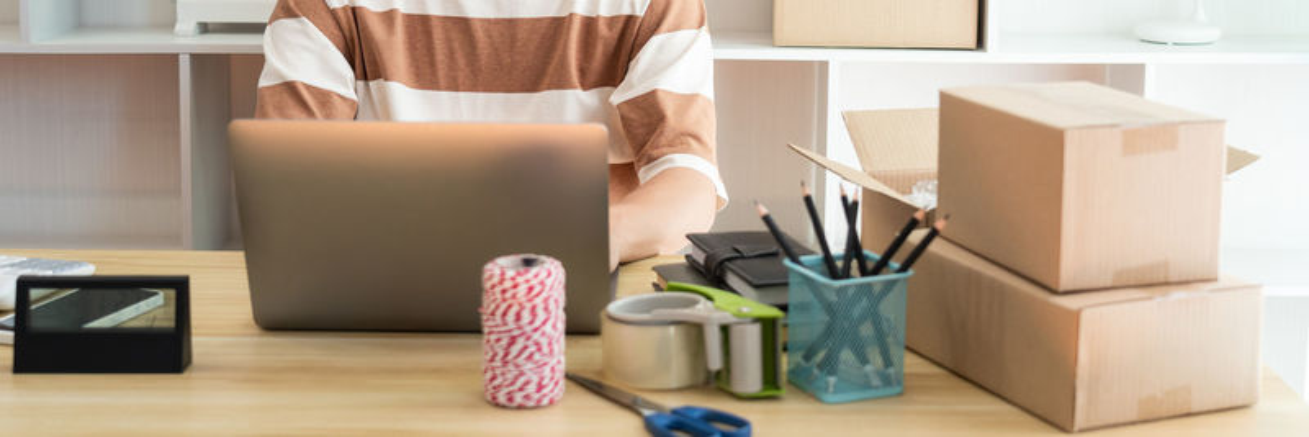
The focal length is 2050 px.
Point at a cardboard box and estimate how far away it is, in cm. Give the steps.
Position in the image: (902, 167)
Edges: (791, 148), (1255, 157)
Span in pixels = √((1255 - 791)² + (157 - 148)²) = 464 px
True span ≈ 42.4 cm
Distance = focal length × true span / span in pixels = 2050 × 42.4 / 464 = 187.3 cm
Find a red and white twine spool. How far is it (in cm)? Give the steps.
Position in the image: (522, 331)
Edges: (522, 256), (522, 406)
Span in pixels = 406 - 256 = 150 px
True span ≈ 11.2 cm
Distance = focal length × true span / span in pixels = 2050 × 11.2 / 150 = 153.1 cm
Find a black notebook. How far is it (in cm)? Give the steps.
Position in the image: (743, 264)
Edges: (691, 249), (787, 275)
Span in pixels = √((787 - 691)² + (275 - 249)²) = 99 px
True span ≈ 8.6 cm
Distance = focal length × true span / span in pixels = 2050 × 8.6 / 99 = 178.1 cm
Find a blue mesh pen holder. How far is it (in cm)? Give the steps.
Position in the image: (845, 333)
Edges: (820, 256), (863, 398)
Span in pixels = √((863 - 820)² + (398 - 256)²) = 148 px
True span ≈ 11.3 cm
Distance = focal length × true span / span in pixels = 2050 × 11.3 / 148 = 156.5 cm
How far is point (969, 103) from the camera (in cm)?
160.7
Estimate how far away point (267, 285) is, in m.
1.679
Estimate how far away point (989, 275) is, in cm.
156.8
